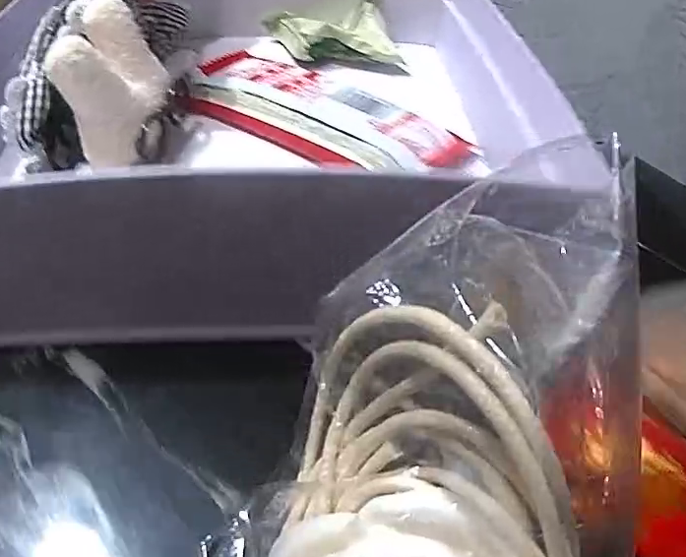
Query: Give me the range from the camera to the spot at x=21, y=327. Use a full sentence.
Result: Seen from the camera, the spot at x=21, y=327 lies at a depth of 0.164 m.
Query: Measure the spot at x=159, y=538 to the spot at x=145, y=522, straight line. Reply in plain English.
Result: Straight-line distance, the spot at x=159, y=538 to the spot at x=145, y=522: 0.006 m.
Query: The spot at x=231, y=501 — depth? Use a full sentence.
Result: The camera is separated from the spot at x=231, y=501 by 0.141 m.
